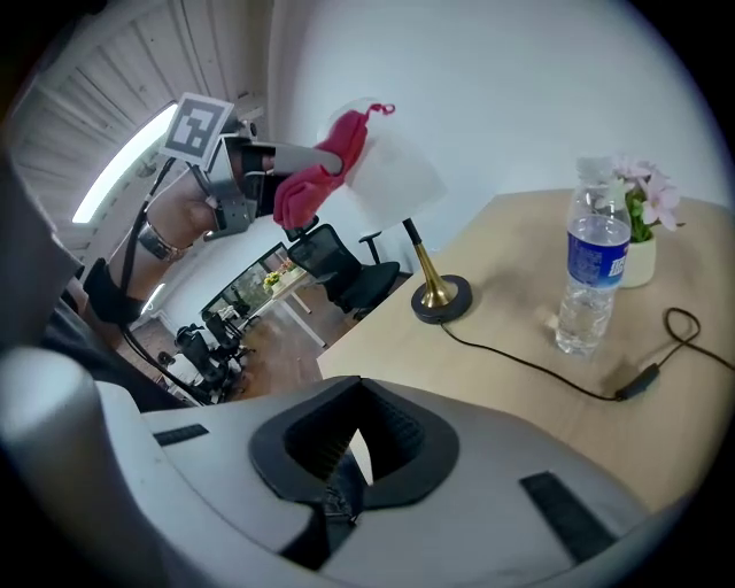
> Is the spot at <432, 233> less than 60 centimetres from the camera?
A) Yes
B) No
B)
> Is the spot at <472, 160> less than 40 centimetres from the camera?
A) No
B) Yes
A)
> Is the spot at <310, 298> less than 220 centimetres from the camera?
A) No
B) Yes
A)
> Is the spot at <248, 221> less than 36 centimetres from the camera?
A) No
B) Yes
B)
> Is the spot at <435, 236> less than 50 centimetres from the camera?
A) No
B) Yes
A)
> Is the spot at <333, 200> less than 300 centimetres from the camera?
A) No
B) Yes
B)
